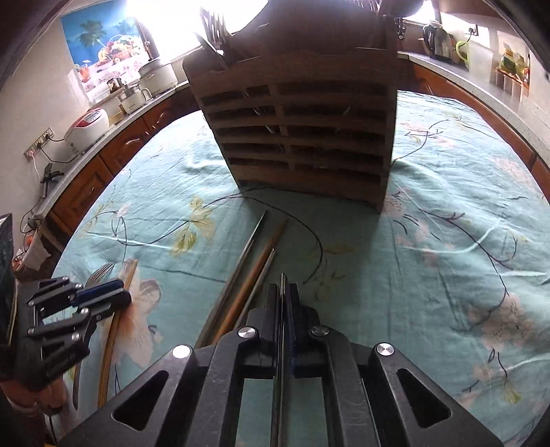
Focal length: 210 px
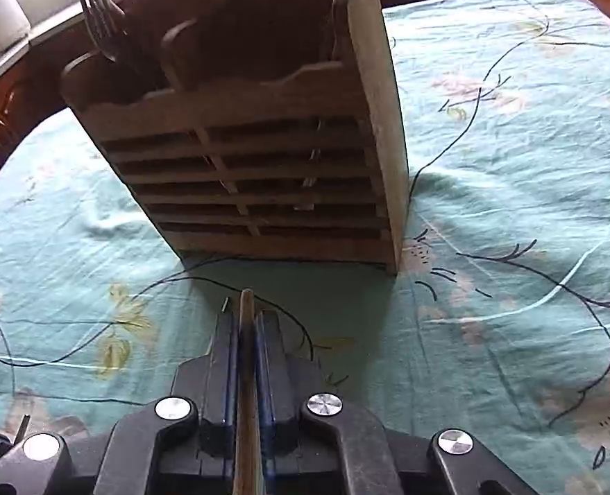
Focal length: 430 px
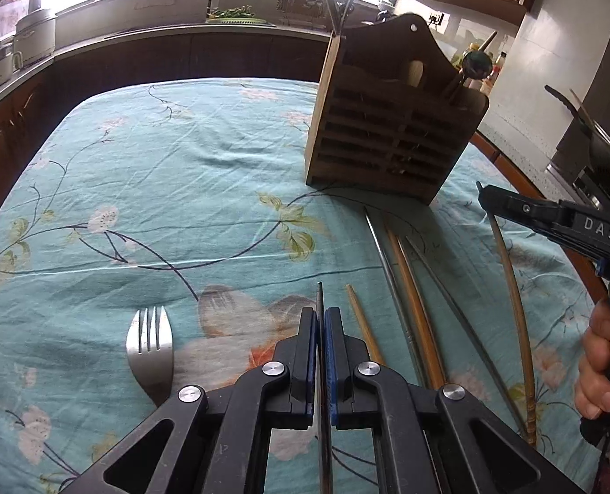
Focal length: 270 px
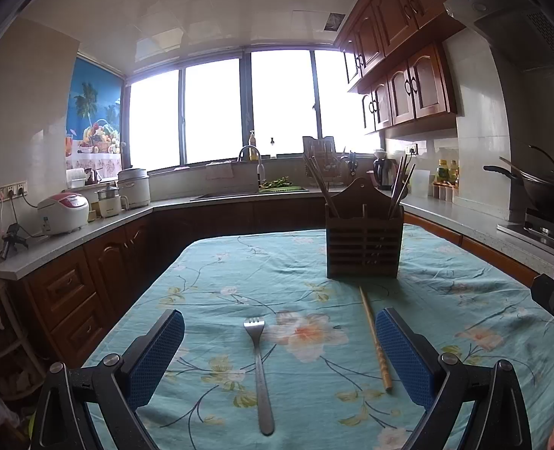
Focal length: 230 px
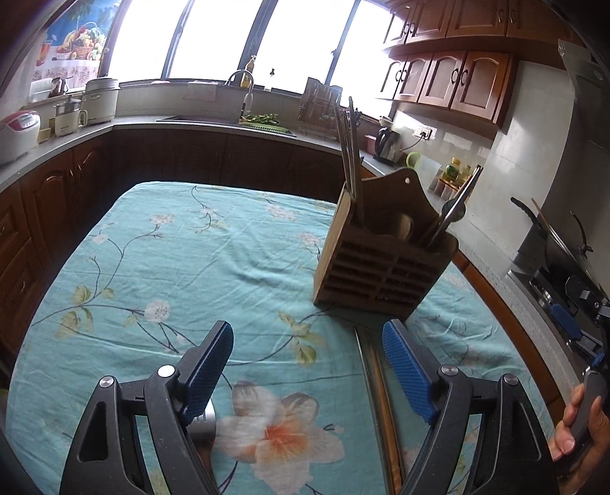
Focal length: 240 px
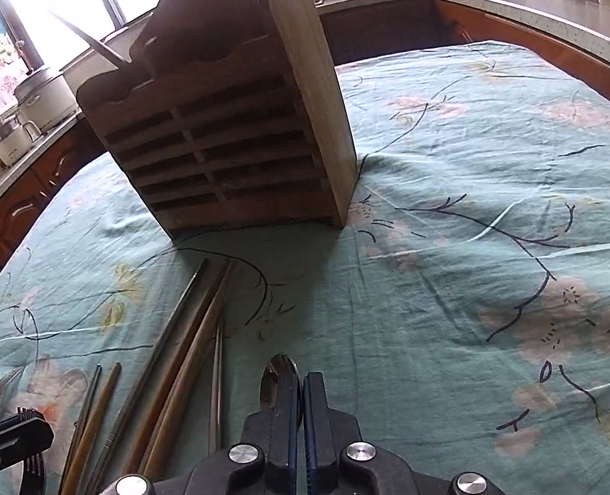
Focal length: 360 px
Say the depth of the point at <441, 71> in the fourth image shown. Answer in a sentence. The depth is 77.4 centimeters.
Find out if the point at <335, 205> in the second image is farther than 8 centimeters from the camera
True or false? true
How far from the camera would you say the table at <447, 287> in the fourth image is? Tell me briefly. 34.7 centimeters or so.
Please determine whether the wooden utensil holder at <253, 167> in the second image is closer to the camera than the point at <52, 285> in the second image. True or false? true
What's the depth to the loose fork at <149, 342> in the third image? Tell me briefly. Somewhere near 12.8 centimeters.
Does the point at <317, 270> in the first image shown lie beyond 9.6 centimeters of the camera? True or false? true
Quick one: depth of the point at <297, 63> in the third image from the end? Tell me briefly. Looks like 181.6 centimeters.
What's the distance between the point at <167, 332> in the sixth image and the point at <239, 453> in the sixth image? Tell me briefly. Just about 12.2 centimeters.
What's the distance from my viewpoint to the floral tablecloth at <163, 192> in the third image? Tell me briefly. Roughly 21.5 centimeters.
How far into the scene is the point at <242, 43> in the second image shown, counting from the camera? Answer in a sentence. Its depth is about 15.3 centimeters.
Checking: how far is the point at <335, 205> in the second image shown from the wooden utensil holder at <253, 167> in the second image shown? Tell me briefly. Approximately 3.8 centimeters.
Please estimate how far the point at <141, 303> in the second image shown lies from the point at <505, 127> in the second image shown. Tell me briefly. Roughly 24.6 centimeters in a straight line.
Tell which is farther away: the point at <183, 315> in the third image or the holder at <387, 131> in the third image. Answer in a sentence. The holder at <387, 131> in the third image is further away.
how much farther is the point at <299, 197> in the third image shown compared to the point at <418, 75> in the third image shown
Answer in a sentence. It's 6.4 centimeters deeper.
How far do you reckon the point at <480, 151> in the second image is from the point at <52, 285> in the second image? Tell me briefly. Estimated: 29.5 centimeters.
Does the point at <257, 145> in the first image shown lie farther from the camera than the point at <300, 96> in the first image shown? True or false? true
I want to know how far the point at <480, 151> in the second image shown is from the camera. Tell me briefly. Close to 23.4 centimeters.
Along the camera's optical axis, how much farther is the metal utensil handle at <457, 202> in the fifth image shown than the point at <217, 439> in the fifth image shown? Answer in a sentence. The metal utensil handle at <457, 202> in the fifth image shown sits 11.8 centimeters further back.
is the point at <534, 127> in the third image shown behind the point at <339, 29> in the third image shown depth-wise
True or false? true
